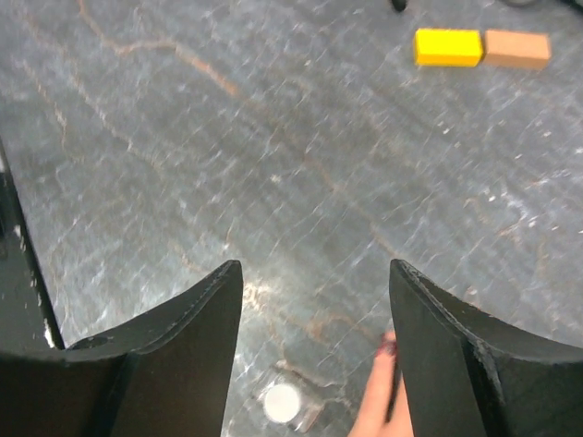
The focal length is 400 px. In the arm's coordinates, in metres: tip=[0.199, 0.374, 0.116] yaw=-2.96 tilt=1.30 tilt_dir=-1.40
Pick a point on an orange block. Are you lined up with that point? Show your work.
Orange block: pixel (516, 50)
Spot straight below the gripper: (311, 318)
Error right in the picture ≈ 0.159 m
Error up in the picture ≈ 0.207 m
Picture right, in the arm's axes = (cos(yaw), sin(yaw)) = (cos(-2.96), sin(-2.96)) = (-0.984, -0.181)
Picture up, in the arm's axes = (-sin(yaw), cos(yaw)) = (0.181, -0.984)
Move = error right * picture right + error up * picture up = 0.159 * (-0.984, -0.181) + 0.207 * (0.181, -0.984) = (-0.119, -0.232) m
Target = tip + move = (0.199, 0.374) + (-0.119, -0.232) = (0.080, 0.142) m
Length of the move = sqrt((-0.119)^2 + (-0.232)^2) = 0.261 m
Lined up (within 0.02 m)? 0.261 >= 0.02, so no
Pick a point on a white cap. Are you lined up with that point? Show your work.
White cap: pixel (283, 396)
Spot straight below the gripper: (311, 318)
Error right in the picture ≈ -0.012 m
Error up in the picture ≈ -0.045 m
Picture right, in the arm's axes = (cos(yaw), sin(yaw)) = (cos(-2.96), sin(-2.96)) = (-0.984, -0.181)
Picture up, in the arm's axes = (-sin(yaw), cos(yaw)) = (0.181, -0.984)
Move = error right * picture right + error up * picture up = -0.012 * (-0.984, -0.181) + (-0.045) * (0.181, -0.984) = (0.004, 0.046) m
Target = tip + move = (0.199, 0.374) + (0.004, 0.046) = (0.203, 0.420) m
Length of the move = sqrt(0.004^2 + 0.046^2) = 0.046 m
Lined up (within 0.02 m)? 0.046 >= 0.02, so no
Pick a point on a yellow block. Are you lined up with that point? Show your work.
Yellow block: pixel (445, 46)
Spot straight below the gripper: (311, 318)
Error right in the picture ≈ 0.102 m
Error up in the picture ≈ 0.209 m
Picture right, in the arm's axes = (cos(yaw), sin(yaw)) = (cos(-2.96), sin(-2.96)) = (-0.984, -0.181)
Picture up, in the arm's axes = (-sin(yaw), cos(yaw)) = (0.181, -0.984)
Move = error right * picture right + error up * picture up = 0.102 * (-0.984, -0.181) + 0.209 * (0.181, -0.984) = (-0.063, -0.224) m
Target = tip + move = (0.199, 0.374) + (-0.063, -0.224) = (0.136, 0.150) m
Length of the move = sqrt((-0.063)^2 + (-0.224)^2) = 0.233 m
Lined up (within 0.02 m)? 0.233 >= 0.02, so no
